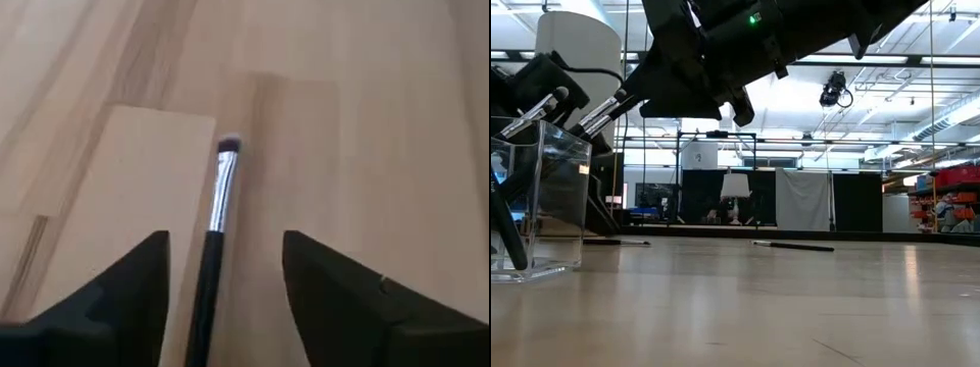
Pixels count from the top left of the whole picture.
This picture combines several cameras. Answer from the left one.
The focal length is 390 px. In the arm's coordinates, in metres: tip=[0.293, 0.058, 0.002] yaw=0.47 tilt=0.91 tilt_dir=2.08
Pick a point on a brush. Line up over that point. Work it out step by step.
Brush: pixel (214, 223)
Going straight down, the gripper lands at: (228, 266)
Error right in the image: about -0.004 m
Error up in the image: about 0.014 m
Image right, in the arm's axes = (cos(yaw), sin(yaw)) = (cos(0.47), sin(0.47)) = (0.892, 0.453)
Image up, in the arm's axes = (-sin(yaw), cos(yaw)) = (-0.453, 0.892)
Move = error right * image right + error up * image up = -0.004 * (0.892, 0.453) + 0.014 * (-0.453, 0.892) = (-0.010, 0.011) m
New position = tip + move = (0.293, 0.058) + (-0.010, 0.011) = (0.283, 0.069) m
Distance to move = sqrt((-0.010)^2 + 0.011^2) = 0.015 m
Already lined up (within 0.02 m)? 0.015 < 0.02, so yes
